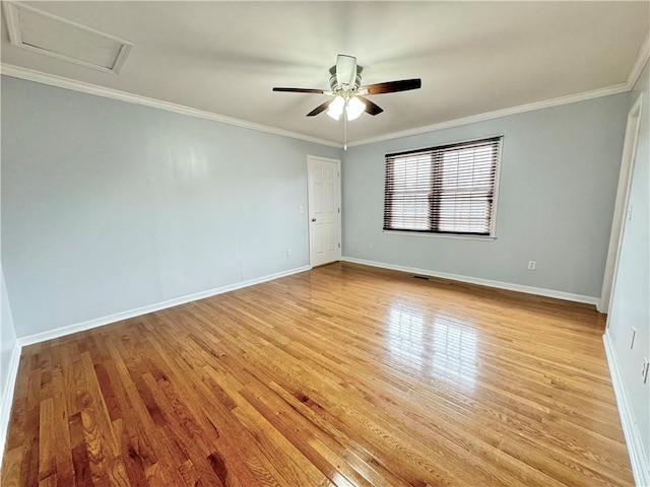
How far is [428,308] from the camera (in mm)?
3051

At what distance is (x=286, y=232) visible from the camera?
455 centimetres

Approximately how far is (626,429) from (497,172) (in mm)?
2995

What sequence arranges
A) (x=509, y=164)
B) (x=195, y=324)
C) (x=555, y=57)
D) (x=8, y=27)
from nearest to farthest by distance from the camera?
1. (x=8, y=27)
2. (x=555, y=57)
3. (x=195, y=324)
4. (x=509, y=164)

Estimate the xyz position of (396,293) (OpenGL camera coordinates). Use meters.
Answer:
(0.97, -0.68, -3.59)

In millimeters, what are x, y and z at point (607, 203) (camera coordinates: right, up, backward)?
(3107, 441, -2895)

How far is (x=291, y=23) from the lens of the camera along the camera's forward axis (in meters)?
1.72

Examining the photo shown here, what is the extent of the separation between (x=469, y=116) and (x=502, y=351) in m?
3.07

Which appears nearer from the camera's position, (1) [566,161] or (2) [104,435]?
(2) [104,435]

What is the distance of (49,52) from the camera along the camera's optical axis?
201 centimetres

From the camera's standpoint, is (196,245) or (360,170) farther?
(360,170)

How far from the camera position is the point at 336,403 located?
1.66m

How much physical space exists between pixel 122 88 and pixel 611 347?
16.2ft

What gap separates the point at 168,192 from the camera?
10.4 feet

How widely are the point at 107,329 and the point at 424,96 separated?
4188 mm

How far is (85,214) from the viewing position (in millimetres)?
2643

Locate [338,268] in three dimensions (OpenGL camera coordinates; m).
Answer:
(0.26, -0.48, -5.05)

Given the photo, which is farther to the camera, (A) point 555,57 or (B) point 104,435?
(A) point 555,57

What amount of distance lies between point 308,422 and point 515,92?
3691mm

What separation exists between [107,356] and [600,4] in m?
4.26

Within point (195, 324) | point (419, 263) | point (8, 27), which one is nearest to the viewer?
point (8, 27)

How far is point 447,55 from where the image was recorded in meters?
2.09

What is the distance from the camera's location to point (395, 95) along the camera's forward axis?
2.87 m
